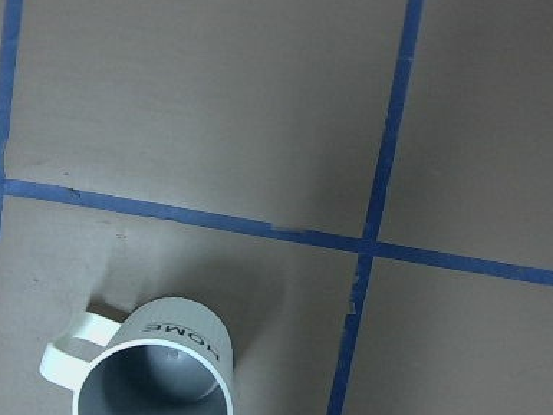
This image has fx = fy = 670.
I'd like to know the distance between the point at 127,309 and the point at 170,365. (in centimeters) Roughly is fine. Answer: 5 centimeters.
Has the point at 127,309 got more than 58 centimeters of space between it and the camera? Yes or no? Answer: No.
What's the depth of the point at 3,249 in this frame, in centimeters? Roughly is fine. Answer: 43 centimeters.
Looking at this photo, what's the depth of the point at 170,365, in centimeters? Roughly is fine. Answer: 44 centimeters.
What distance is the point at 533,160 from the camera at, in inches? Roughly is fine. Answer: 17 inches.
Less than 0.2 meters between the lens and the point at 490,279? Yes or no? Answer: No.
